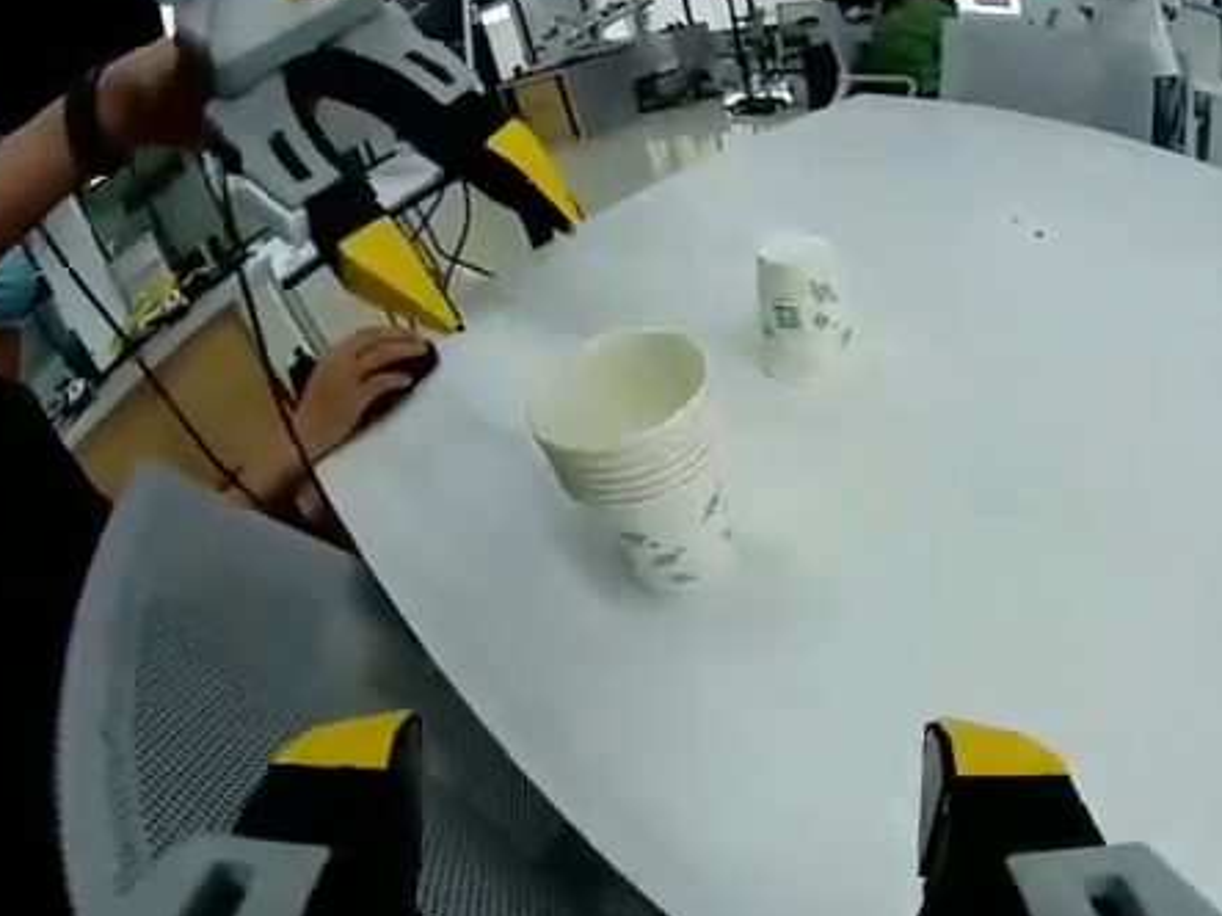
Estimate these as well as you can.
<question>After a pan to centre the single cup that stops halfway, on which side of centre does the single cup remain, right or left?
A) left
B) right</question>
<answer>B</answer>
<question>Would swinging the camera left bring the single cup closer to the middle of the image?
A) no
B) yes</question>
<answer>A</answer>
